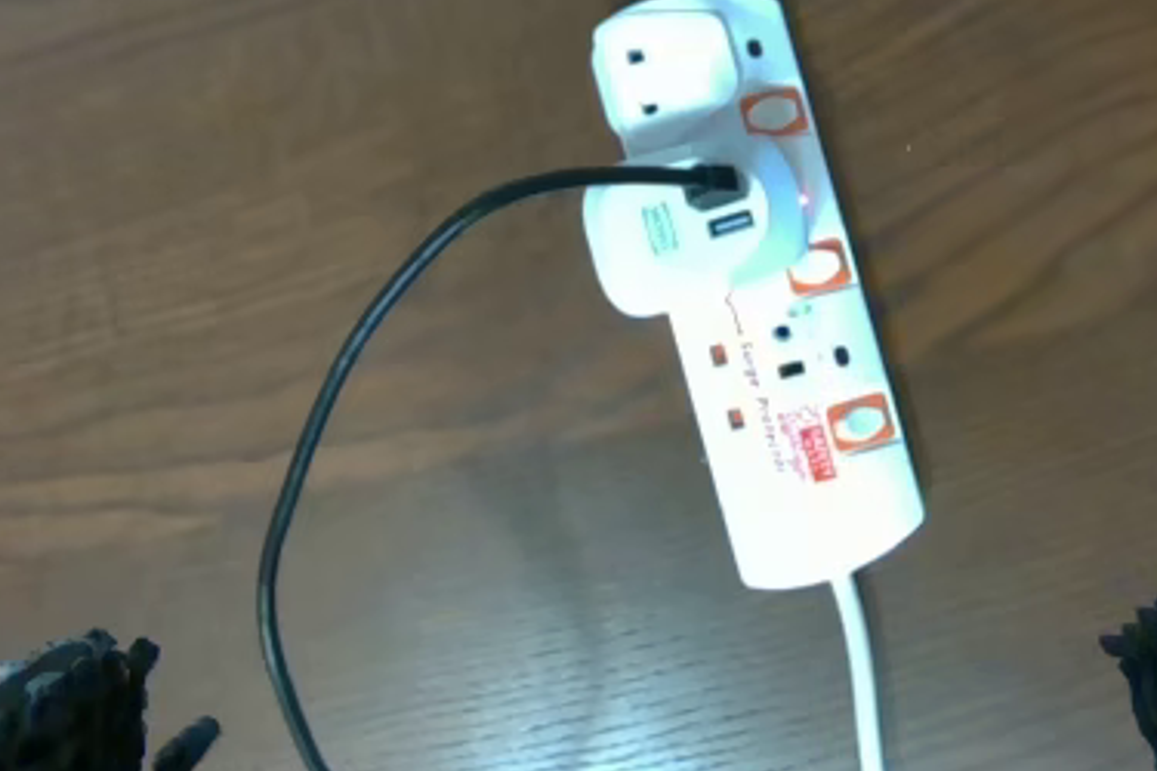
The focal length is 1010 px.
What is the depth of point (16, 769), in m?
0.078
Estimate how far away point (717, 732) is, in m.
0.366
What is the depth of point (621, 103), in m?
0.345
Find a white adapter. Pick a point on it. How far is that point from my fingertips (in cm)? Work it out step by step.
Where the fingertips would meet: at (599, 690), depth ≈ 9.5 cm
White adapter: at (729, 263), depth ≈ 30.9 cm
Forward = object depth − fingertip depth = 30.9 − 9.5 = 21.4 cm
Right of the fingertips ≈ 4.0 cm
Down from the fingertips ≈ -5.3 cm
Total distance = √(forward² + right² + down²) = √(21.4² + 4.0² + (-5.3)²) = 22.4 cm
